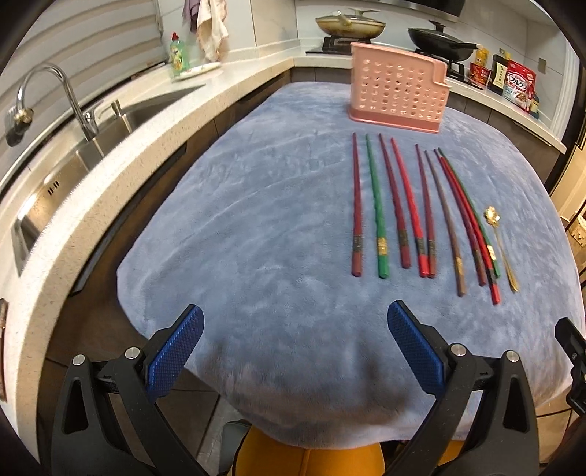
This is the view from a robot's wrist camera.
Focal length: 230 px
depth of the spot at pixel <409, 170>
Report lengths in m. about 0.267 m
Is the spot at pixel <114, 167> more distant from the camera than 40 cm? no
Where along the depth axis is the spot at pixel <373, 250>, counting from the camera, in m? about 0.198 m
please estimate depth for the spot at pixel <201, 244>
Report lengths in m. about 0.212 m
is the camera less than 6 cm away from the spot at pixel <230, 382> no
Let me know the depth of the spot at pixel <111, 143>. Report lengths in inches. about 19.5 in
